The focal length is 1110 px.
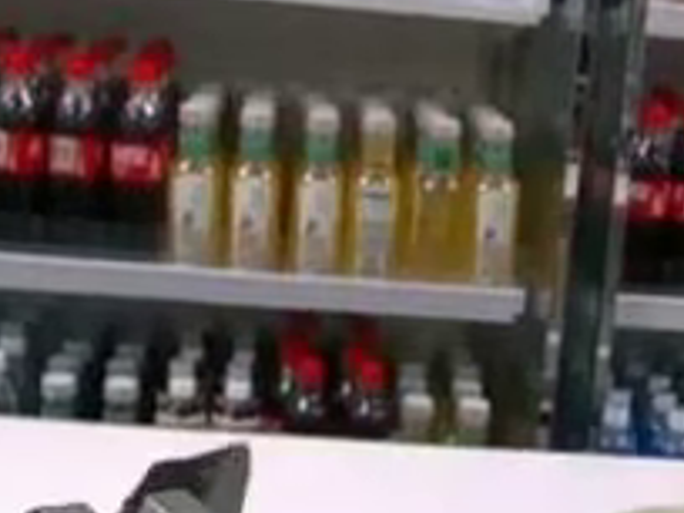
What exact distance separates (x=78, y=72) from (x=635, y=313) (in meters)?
0.731

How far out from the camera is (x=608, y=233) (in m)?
1.236

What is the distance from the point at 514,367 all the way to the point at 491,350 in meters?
0.112

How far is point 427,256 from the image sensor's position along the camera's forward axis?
4.446 feet

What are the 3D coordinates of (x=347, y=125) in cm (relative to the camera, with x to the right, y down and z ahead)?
(0.9, -16.3, 136.1)

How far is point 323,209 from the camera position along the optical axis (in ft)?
4.365

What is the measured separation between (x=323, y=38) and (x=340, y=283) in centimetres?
43.2

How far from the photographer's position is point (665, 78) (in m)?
1.577

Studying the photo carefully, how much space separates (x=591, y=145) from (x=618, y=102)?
2.26 inches

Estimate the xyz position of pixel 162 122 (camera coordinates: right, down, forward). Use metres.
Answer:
(-0.210, -0.161, 1.318)

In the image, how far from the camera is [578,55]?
3.940 feet

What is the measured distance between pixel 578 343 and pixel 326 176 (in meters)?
0.357

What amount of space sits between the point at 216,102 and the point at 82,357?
377 millimetres

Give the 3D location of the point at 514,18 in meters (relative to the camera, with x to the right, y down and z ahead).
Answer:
(0.212, -0.290, 1.313)

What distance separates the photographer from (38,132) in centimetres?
130.8

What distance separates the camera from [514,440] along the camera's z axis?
1332 millimetres

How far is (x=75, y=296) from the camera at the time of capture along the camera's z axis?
1586mm

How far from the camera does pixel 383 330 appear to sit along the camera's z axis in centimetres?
156.0
